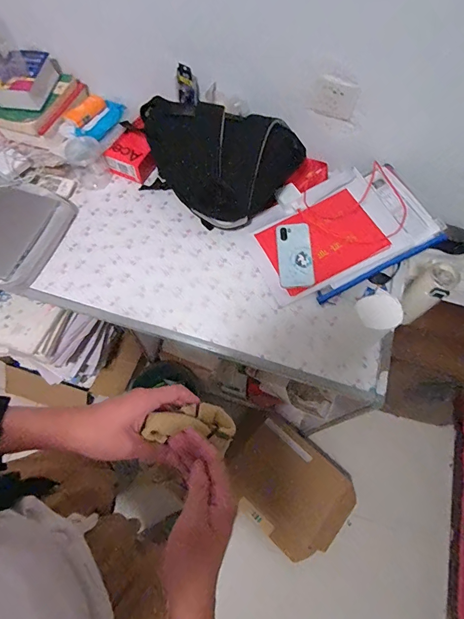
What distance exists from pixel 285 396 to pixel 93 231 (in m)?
0.73

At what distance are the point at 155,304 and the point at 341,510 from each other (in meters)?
1.02

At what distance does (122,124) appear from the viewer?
0.95m

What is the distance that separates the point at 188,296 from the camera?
0.85m

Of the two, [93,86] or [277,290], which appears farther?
[93,86]

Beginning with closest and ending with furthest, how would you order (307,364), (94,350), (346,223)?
(307,364)
(346,223)
(94,350)

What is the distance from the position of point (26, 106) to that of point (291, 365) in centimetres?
95.2

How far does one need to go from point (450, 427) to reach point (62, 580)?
1.57m

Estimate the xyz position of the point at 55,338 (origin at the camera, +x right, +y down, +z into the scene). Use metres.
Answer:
(-0.534, 0.088, 1.093)

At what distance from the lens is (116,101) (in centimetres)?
106.8

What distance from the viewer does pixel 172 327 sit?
820 mm

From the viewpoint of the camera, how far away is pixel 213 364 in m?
1.25

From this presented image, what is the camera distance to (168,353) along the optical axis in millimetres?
1277

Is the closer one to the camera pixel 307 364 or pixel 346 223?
pixel 307 364

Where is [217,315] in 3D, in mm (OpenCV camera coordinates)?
(-33, 14, 839)

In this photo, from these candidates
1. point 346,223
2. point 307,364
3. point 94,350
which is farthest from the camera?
point 94,350

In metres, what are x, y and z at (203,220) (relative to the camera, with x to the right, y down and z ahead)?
(-0.071, -0.225, 0.908)

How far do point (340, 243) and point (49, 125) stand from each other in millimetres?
843

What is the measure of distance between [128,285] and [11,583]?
2.012 feet

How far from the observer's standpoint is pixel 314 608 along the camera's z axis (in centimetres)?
179.6

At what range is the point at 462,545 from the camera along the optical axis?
1274 millimetres

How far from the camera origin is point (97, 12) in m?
0.92

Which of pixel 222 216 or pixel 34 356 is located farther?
pixel 34 356
